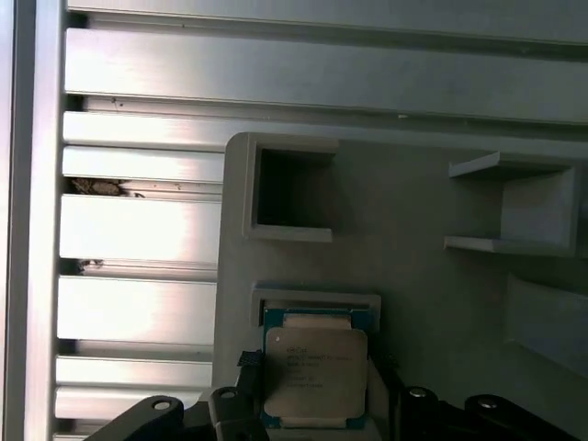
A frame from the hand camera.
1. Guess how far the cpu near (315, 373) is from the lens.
0.145 metres
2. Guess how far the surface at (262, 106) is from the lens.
0.175 metres
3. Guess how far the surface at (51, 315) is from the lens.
0.175 metres
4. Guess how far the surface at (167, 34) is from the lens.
0.172 metres
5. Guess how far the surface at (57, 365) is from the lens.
0.176 metres
